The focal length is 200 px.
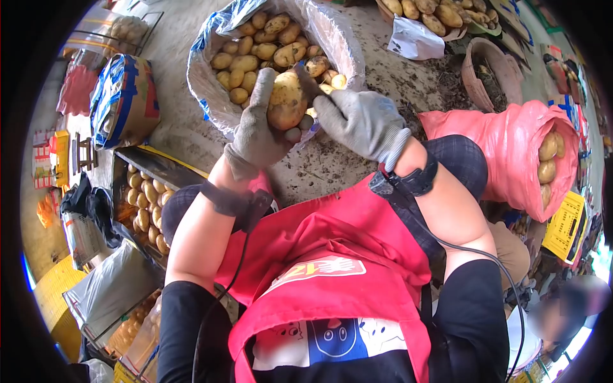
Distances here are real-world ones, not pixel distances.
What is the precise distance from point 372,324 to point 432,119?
0.667 meters

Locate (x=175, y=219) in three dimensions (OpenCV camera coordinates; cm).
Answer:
(-24.6, 3.0, 26.8)

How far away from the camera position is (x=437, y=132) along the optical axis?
563 mm

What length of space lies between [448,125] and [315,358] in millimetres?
724

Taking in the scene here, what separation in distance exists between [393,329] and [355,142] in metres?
0.223

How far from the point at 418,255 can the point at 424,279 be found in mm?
70

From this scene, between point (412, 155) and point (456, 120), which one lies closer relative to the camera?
point (412, 155)

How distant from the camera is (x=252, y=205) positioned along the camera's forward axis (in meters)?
0.278

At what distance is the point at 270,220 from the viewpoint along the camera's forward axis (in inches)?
16.55

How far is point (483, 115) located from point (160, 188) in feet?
3.862

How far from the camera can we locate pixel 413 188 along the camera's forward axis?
235 mm

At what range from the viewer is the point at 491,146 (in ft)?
1.206

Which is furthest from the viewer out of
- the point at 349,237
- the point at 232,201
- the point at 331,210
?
the point at 331,210

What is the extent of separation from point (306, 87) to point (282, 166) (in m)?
0.490

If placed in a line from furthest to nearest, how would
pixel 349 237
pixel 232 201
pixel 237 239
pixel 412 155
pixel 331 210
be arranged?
pixel 331 210
pixel 349 237
pixel 237 239
pixel 232 201
pixel 412 155

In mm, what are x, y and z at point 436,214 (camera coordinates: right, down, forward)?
(169, 18, 247)

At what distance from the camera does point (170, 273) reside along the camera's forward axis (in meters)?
0.224

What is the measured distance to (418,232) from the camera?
337mm

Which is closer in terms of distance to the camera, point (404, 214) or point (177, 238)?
point (177, 238)

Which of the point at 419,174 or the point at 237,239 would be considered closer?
the point at 419,174

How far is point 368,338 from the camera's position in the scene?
17.6cm

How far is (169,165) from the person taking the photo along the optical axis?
59.1cm

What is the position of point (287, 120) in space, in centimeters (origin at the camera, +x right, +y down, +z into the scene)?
(-4.1, -10.1, 22.9)
